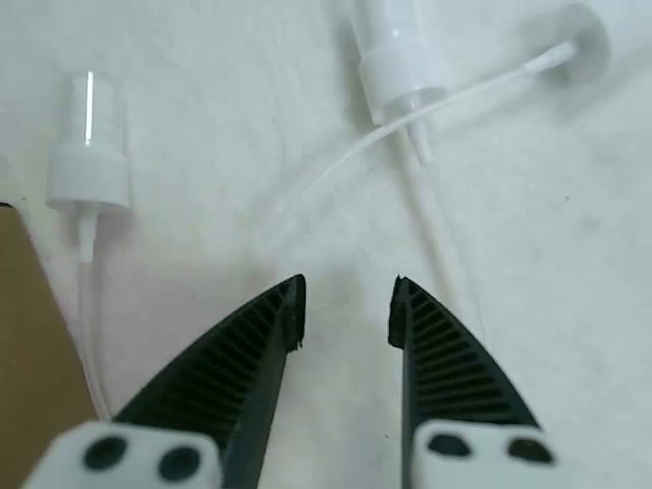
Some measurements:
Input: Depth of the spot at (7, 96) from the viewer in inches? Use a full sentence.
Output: The spot at (7, 96) has a depth from the camera of 6.6 in.
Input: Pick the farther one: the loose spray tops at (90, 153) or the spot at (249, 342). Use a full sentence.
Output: For the loose spray tops at (90, 153) versus the spot at (249, 342), the deeper object is the loose spray tops at (90, 153).
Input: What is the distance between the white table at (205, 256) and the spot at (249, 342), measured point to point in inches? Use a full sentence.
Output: The estimated distance from the spot at (249, 342) to the white table at (205, 256) is 2.4 in.
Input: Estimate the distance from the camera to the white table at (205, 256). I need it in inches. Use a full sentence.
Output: Relative to the camera, the white table at (205, 256) sits at a depth of 6.1 in.
